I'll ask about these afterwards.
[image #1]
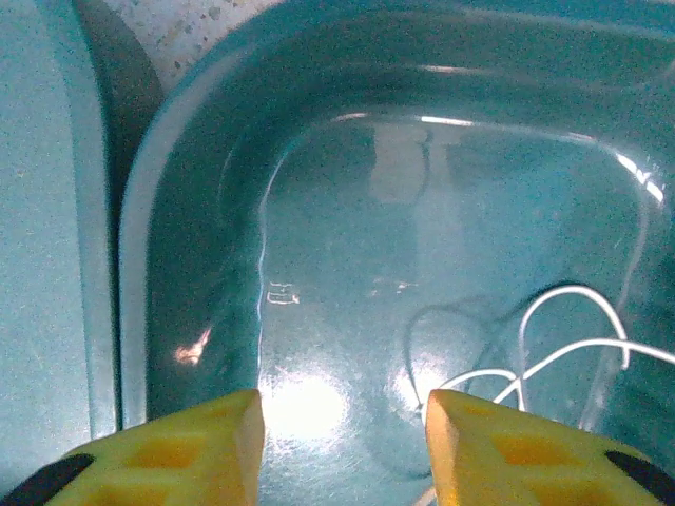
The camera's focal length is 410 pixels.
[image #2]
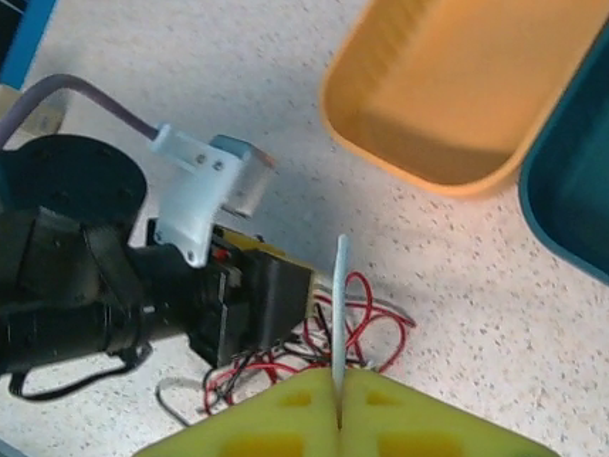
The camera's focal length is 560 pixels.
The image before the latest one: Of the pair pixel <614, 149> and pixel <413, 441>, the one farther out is pixel <413, 441>.
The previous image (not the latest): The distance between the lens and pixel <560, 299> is 0.14 m.
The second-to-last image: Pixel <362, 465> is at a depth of 0.16 m.
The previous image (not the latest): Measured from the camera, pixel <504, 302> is 0.14 m away.
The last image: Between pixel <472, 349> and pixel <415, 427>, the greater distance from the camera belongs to pixel <472, 349>.
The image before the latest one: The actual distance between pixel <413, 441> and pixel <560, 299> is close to 0.08 m.
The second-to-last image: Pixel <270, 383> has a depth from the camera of 0.15 m.
